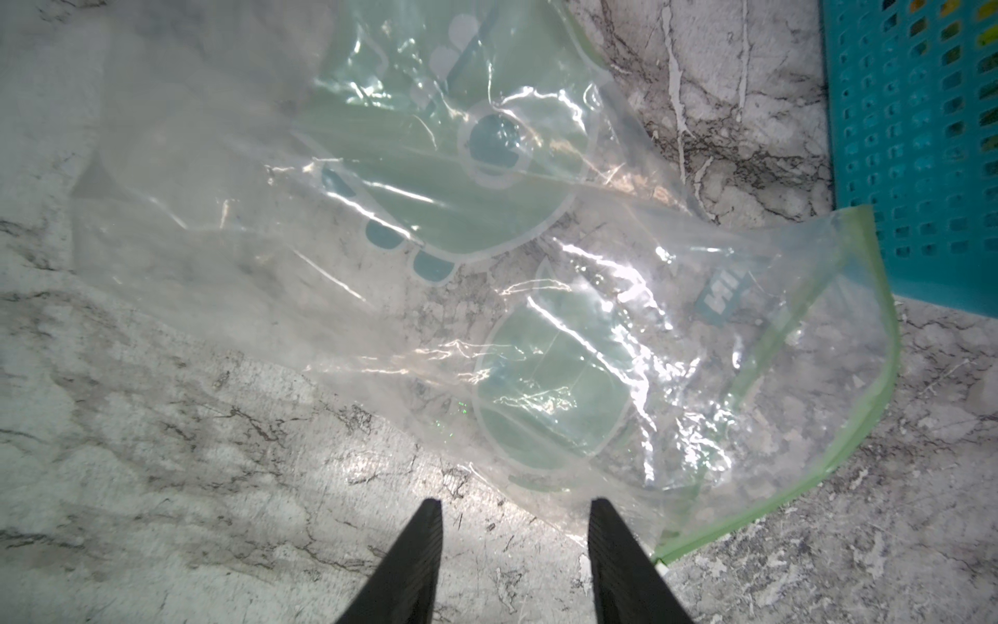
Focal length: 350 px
The side of the gripper that the teal basket seen at (x=909, y=53) is on is the right.
In image space, the end effector points at the teal basket seen at (x=909, y=53) after moving up.
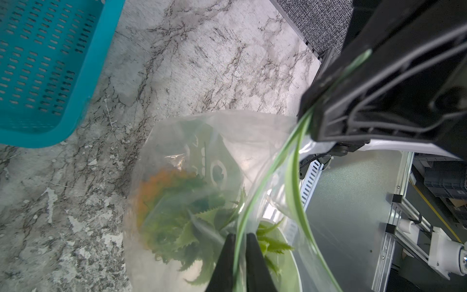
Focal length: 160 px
The side of the gripper that the teal basket seen at (x=56, y=34) is on is the left.
In image space, the end effector points at the teal basket seen at (x=56, y=34) after moving up.
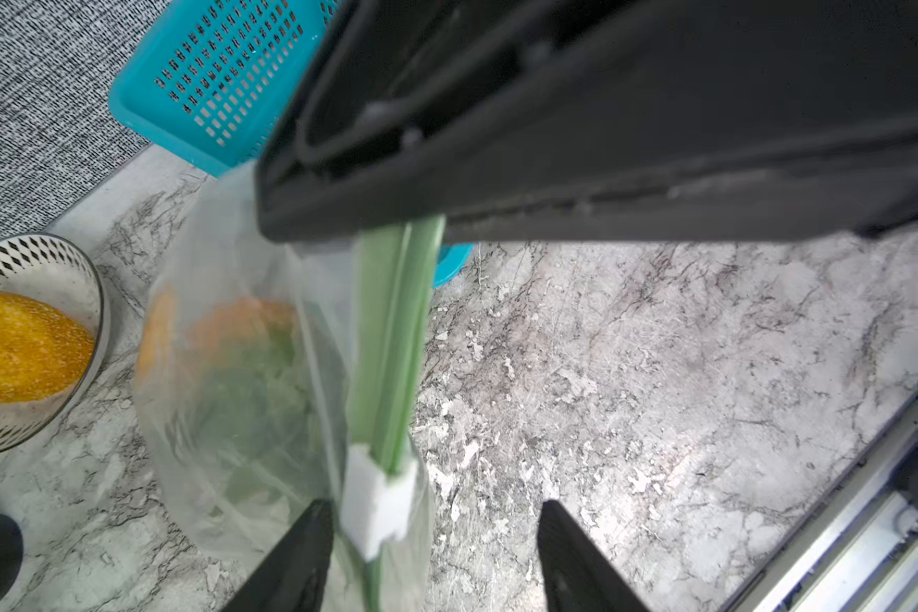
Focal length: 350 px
The side of the gripper that the teal basket seen at (x=204, y=85) is on is the left.
In image space, the end effector points at the teal basket seen at (x=204, y=85) after moving up.
